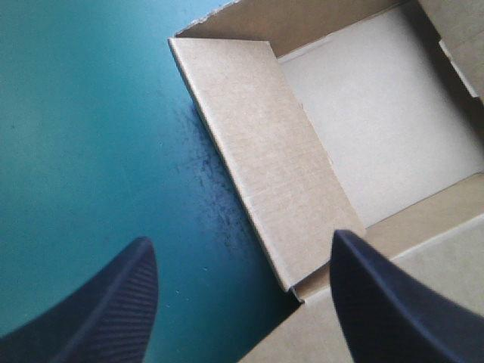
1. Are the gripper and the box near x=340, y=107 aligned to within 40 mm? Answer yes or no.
No
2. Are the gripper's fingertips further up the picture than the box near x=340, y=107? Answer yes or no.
No
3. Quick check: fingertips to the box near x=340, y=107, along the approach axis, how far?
23.0 cm
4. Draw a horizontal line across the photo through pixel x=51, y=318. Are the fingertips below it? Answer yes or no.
No
